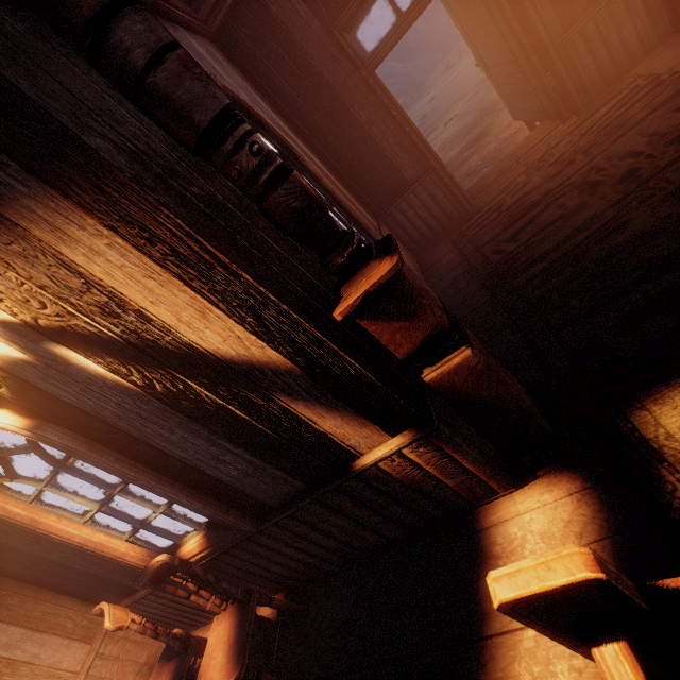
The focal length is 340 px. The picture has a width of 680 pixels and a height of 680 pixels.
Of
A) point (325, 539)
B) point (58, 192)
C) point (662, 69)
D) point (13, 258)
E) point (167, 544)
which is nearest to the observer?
point (58, 192)

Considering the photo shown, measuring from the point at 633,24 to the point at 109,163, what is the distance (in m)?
5.72

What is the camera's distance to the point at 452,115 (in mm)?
13367

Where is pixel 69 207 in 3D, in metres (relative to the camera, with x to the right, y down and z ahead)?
(-0.99, -0.48, 1.25)

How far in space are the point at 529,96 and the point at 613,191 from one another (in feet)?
8.93

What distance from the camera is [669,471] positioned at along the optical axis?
162cm

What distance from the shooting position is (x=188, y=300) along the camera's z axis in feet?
4.76

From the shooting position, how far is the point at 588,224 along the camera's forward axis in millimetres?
2994

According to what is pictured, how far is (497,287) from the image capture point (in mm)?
3414

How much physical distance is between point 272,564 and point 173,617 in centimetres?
171

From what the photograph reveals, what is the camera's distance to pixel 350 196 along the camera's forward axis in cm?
464

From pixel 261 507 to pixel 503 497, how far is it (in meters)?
1.59

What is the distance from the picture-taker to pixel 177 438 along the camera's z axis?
6.44ft

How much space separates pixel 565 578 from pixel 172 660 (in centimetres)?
349

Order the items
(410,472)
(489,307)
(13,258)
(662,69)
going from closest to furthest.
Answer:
(13,258), (410,472), (489,307), (662,69)

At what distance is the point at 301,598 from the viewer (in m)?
2.86

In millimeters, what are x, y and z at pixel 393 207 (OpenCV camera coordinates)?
(789, -1945, 5000)

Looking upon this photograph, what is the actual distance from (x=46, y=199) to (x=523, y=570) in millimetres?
1824

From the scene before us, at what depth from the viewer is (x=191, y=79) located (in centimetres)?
109

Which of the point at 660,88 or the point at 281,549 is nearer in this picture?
the point at 281,549

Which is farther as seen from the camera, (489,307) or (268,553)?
(489,307)

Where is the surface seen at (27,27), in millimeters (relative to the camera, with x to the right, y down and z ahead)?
(-1194, -1194, 1297)
